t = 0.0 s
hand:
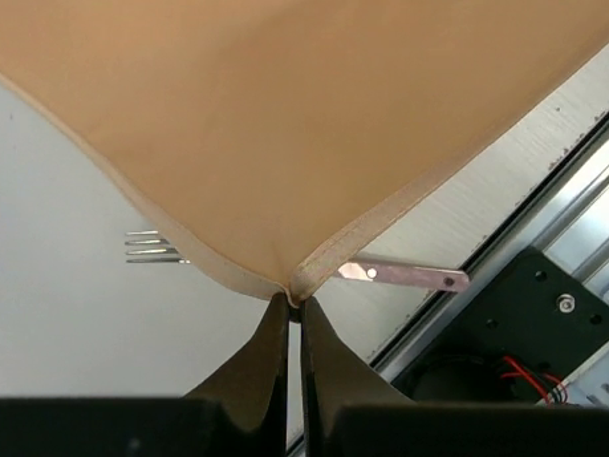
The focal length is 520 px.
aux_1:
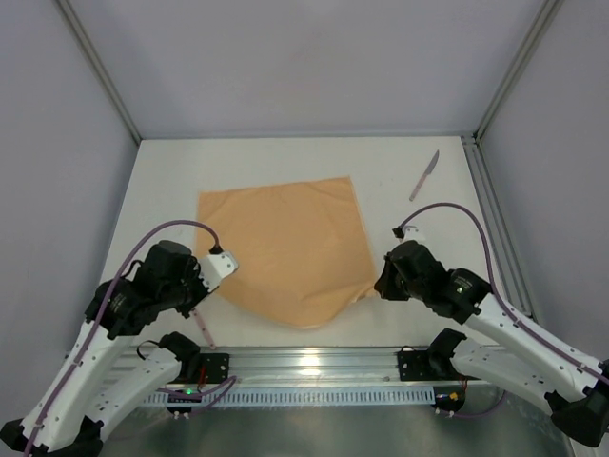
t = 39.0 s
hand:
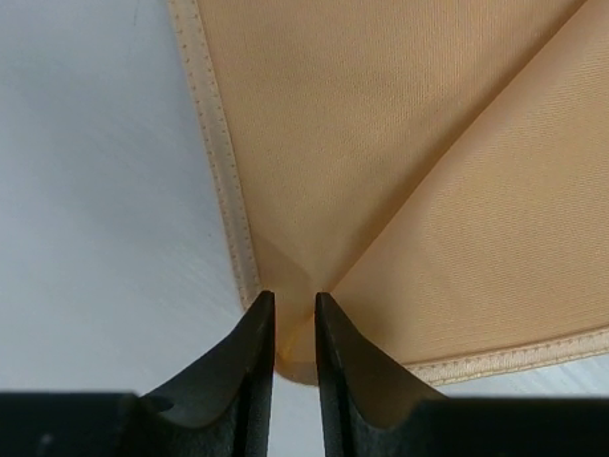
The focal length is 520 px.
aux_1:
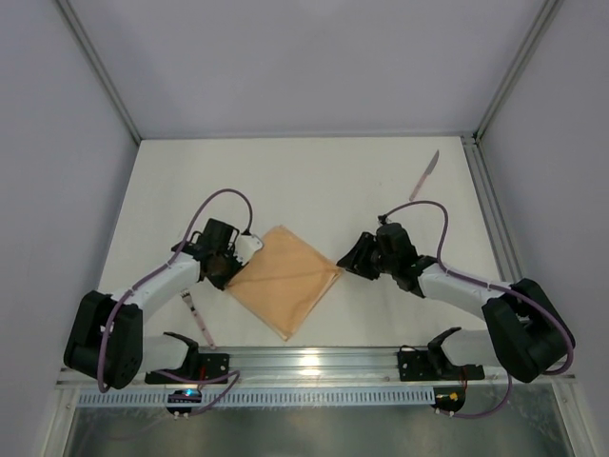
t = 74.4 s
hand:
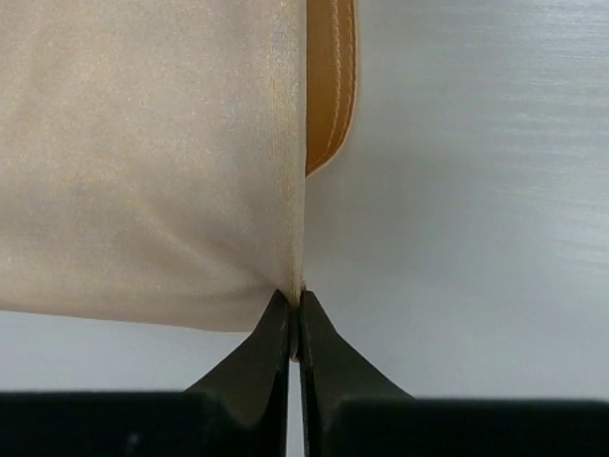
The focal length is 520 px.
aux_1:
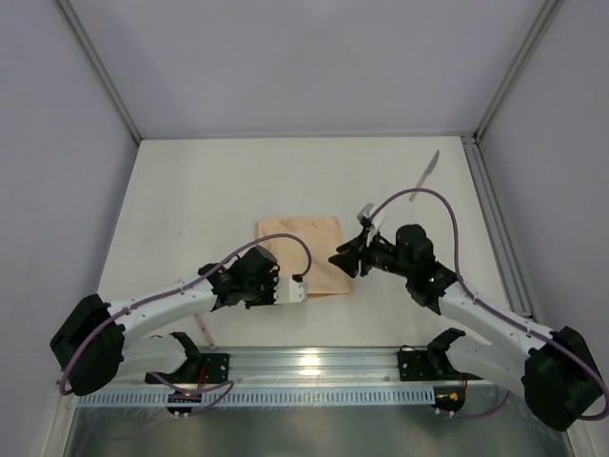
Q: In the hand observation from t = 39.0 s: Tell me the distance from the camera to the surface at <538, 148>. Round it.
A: ~12 cm
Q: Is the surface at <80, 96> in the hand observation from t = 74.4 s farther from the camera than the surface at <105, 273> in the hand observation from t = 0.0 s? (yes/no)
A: No
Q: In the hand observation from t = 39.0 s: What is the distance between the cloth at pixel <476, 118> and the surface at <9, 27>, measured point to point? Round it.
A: ~12 cm
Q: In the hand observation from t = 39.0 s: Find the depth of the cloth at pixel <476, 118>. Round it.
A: ~13 cm
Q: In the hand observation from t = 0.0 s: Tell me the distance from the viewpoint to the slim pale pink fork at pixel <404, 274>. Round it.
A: ~31 cm
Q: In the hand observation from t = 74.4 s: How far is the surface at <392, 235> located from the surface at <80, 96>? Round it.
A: ~11 cm
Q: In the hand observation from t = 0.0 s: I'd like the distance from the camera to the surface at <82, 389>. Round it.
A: ~40 cm
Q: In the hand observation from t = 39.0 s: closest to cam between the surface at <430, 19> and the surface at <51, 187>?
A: The surface at <430, 19>
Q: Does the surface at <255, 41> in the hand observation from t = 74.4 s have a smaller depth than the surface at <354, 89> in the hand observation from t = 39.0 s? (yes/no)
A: No
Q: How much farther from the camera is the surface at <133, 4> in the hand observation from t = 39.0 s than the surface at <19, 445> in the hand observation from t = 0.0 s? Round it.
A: 10 cm
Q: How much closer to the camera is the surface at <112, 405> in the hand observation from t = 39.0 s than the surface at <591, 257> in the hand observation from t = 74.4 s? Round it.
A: 12 cm
